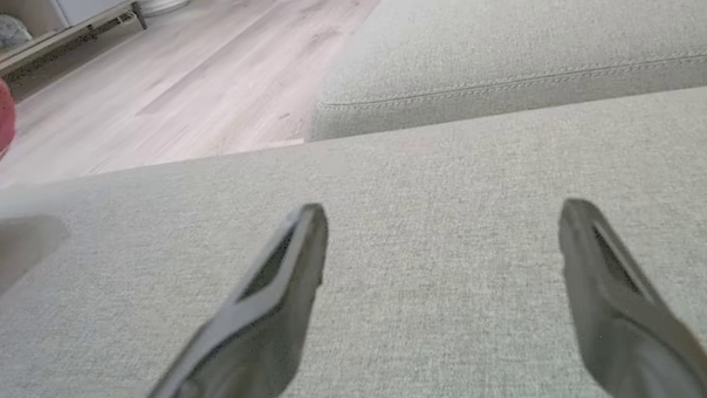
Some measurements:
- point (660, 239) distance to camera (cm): 21.1
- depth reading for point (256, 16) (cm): 257.4
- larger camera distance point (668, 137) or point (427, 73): point (427, 73)
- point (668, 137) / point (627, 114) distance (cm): 4.8
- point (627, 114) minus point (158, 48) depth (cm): -223.8
